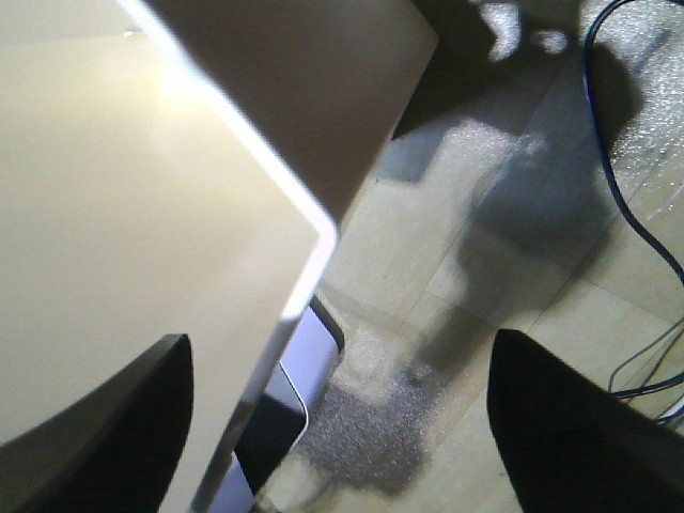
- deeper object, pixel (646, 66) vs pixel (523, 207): pixel (523, 207)
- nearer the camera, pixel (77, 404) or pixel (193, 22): pixel (77, 404)
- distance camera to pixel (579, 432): 83 mm
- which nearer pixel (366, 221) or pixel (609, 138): pixel (609, 138)
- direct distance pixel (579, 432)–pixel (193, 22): 167 mm
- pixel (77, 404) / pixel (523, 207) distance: 535 mm
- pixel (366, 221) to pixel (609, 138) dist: 261 mm
